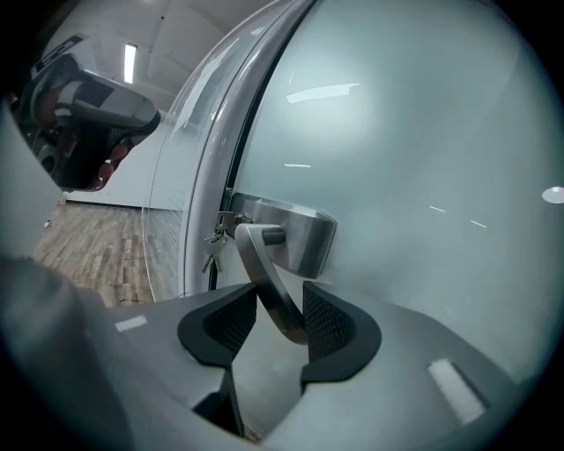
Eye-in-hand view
Q: distance camera point (210, 121)
Answer in millimetres.
A: About 151mm
Q: distance from camera to the lever handle located at (270, 281)? Answer in millimetres.
A: About 95mm
Q: I want to know how far point (262, 140) is from the camera. Answer in millimetres.
A: About 158mm
Q: Work out how far point (270, 103) is from the camera's viewpoint. Answer in millimetres.
A: About 153mm
